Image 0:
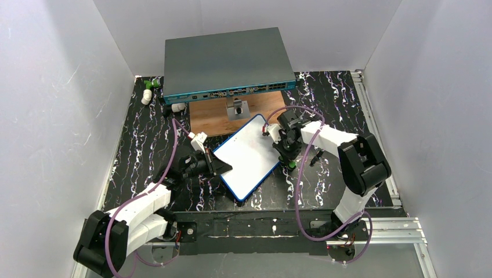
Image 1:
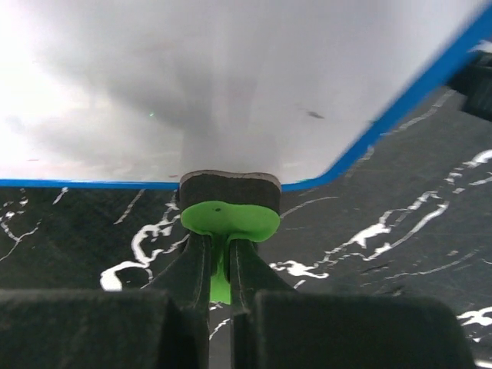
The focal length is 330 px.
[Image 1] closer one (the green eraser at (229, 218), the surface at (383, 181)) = the green eraser at (229, 218)
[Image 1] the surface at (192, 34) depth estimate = 8 centimetres
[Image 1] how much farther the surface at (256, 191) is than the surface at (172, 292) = 4 centimetres
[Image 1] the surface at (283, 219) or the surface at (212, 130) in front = the surface at (212, 130)
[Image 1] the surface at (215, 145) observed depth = 11 centimetres
